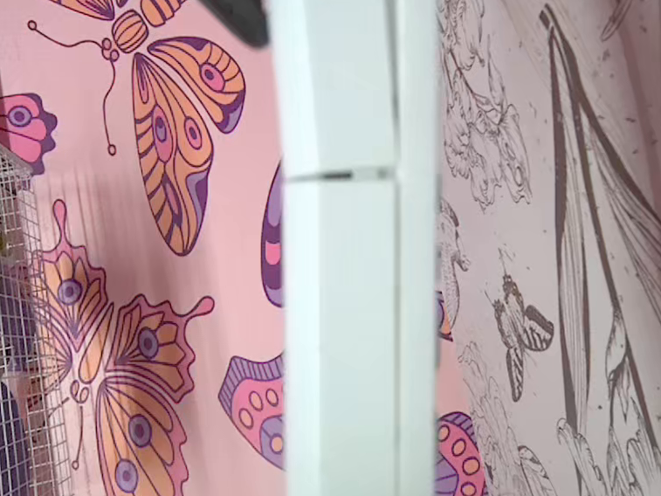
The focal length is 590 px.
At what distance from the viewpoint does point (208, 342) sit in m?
0.536

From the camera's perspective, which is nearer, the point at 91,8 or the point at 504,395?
the point at 504,395

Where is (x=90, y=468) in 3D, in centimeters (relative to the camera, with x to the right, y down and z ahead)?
(-20.6, 17.7, 51.9)

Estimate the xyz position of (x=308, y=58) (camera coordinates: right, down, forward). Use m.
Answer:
(-0.002, -0.018, 0.061)

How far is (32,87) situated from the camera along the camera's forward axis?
1.847 ft

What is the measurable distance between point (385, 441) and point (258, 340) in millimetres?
483

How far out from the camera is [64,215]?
1.799 ft

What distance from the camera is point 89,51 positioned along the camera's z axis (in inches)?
22.40

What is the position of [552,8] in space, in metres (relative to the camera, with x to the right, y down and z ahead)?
(0.092, -0.093, 0.238)

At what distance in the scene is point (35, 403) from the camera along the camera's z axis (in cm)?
45.8

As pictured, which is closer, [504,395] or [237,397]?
[504,395]

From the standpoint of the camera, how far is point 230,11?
0.071m

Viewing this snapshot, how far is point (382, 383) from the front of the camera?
2.46 inches

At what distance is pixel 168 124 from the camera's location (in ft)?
1.842

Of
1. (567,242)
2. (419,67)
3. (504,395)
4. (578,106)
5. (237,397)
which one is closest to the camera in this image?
(419,67)

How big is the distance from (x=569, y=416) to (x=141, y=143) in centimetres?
43.2

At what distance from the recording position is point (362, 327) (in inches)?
2.44

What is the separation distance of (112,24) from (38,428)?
1.141 feet

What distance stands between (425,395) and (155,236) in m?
0.513

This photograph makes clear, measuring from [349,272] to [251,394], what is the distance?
0.490 metres

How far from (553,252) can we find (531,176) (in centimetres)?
3.7

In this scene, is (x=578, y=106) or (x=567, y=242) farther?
(x=567, y=242)

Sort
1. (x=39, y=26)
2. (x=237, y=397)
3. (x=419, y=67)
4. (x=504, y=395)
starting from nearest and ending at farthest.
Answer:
(x=419, y=67) → (x=504, y=395) → (x=237, y=397) → (x=39, y=26)
